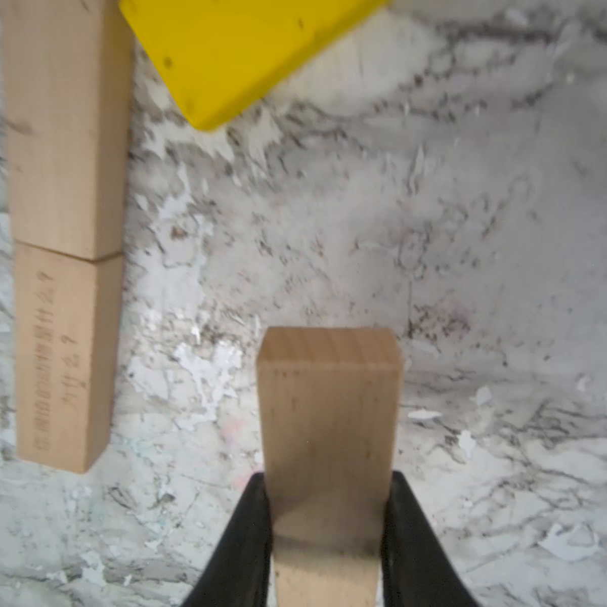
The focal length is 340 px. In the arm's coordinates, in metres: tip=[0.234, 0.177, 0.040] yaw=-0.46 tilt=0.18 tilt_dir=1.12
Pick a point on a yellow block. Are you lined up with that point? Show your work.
Yellow block: at (222, 47)
Spot straight below the gripper: (320, 495)
Error right in the picture ≈ -0.025 m
Error up in the picture ≈ 0.107 m
Picture right, in the arm's axes = (cos(yaw), sin(yaw)) = (cos(-0.46), sin(-0.46)) = (0.896, -0.444)
Picture up, in the arm's axes = (-sin(yaw), cos(yaw)) = (0.444, 0.896)
Move = error right × picture right + error up × picture up = -0.025 × (0.896, -0.444) + 0.107 × (0.444, 0.896) = (0.025, 0.107) m
Goal = tip + move = (0.234, 0.177) + (0.025, 0.107) = (0.259, 0.284) m
Length of the move = √(0.025² + 0.107²) = 0.110 m
Lined up (within 0.02 m)? 0.110 ≥ 0.02, so no
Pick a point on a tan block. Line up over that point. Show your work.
Tan block: at (68, 289)
Spot straight below the gripper: (320, 495)
Error right in the picture ≈ -0.077 m
Error up in the picture ≈ 0.049 m
Picture right, in the arm's axes = (cos(yaw), sin(yaw)) = (cos(-0.46), sin(-0.46)) = (0.896, -0.444)
Picture up, in the arm's axes = (-sin(yaw), cos(yaw)) = (0.444, 0.896)
Move = error right × picture right + error up × picture up = -0.077 × (0.896, -0.444) + 0.049 × (0.444, 0.896) = (-0.047, 0.078) m
Goal = tip + move = (0.234, 0.177) + (-0.047, 0.078) = (0.187, 0.255) m
Length of the move = √((-0.047)² + 0.078²) = 0.091 m
Lined up to begin with (within 0.02 m)? 0.091 ≥ 0.02, so no
